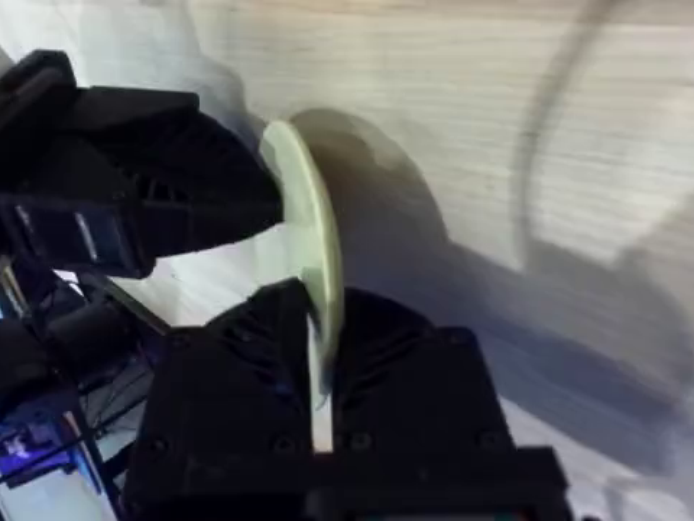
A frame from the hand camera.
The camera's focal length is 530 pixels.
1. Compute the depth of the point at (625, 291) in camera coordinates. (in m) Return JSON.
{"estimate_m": 0.152}
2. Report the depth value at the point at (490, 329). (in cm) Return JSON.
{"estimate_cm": 19.2}
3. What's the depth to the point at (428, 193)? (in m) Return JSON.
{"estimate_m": 0.185}
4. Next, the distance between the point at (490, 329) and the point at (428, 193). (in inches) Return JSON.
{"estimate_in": 2.1}
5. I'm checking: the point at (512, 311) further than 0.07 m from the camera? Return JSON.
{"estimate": true}
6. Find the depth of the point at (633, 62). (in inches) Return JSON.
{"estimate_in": 5.0}
